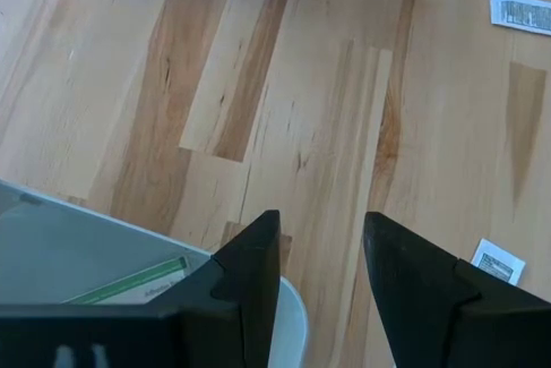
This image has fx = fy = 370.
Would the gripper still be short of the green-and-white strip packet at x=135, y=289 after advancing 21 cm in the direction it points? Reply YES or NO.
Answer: NO
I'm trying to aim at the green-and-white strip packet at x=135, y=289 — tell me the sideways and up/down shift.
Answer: Left 10.6 cm, then down 8.7 cm
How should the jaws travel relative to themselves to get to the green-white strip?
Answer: Left 8.3 cm, then down 7.5 cm, then forward 9.1 cm
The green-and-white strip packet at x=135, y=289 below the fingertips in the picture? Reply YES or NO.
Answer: YES
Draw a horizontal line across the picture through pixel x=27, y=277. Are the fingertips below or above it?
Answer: Above
